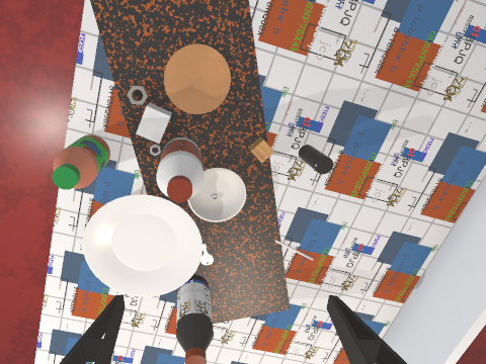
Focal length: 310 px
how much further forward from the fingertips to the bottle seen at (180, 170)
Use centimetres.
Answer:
The bottle seen at (180, 170) is 24 centimetres ahead.
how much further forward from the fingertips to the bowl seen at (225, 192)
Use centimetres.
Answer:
The bowl seen at (225, 192) is 36 centimetres ahead.
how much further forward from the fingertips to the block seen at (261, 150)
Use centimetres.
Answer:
The block seen at (261, 150) is 35 centimetres ahead.
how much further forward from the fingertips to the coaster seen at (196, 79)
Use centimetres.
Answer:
The coaster seen at (196, 79) is 37 centimetres ahead.
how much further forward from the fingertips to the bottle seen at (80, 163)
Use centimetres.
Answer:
The bottle seen at (80, 163) is 26 centimetres ahead.
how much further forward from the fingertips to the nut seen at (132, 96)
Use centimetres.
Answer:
The nut seen at (132, 96) is 36 centimetres ahead.
